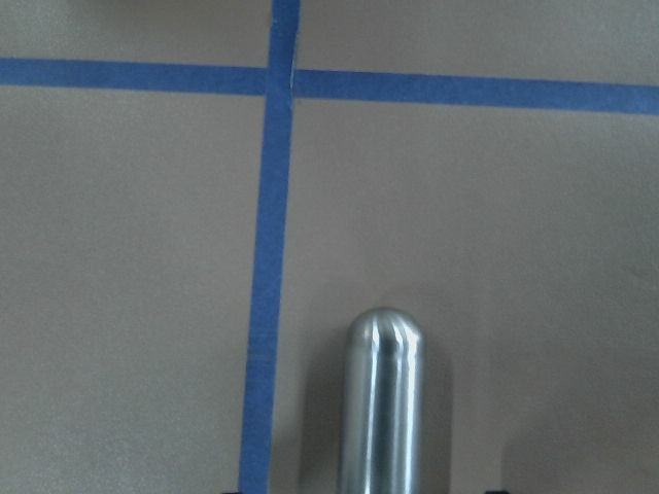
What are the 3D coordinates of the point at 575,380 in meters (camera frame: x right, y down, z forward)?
(0.078, 0.042, 0.152)

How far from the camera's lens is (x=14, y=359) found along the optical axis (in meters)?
0.161

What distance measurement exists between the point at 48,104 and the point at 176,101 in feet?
0.148

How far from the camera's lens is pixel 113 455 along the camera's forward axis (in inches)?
6.21

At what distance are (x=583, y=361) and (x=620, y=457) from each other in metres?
0.032

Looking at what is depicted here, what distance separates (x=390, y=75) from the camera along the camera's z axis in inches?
6.30

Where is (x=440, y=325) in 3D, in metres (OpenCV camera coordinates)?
(0.036, 0.025, 0.155)

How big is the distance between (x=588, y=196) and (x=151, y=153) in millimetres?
145

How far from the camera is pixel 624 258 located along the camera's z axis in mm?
154

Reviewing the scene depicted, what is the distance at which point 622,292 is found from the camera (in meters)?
0.153

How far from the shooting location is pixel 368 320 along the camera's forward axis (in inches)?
5.80

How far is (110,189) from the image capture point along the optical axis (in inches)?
6.40

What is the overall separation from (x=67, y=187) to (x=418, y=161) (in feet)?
0.391

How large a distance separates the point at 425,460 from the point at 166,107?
145 millimetres

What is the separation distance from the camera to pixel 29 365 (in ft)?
0.527

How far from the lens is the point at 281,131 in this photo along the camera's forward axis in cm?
16.1

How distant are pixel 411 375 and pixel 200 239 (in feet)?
0.265

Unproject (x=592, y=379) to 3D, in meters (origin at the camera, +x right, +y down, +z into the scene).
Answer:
(0.084, 0.041, 0.152)
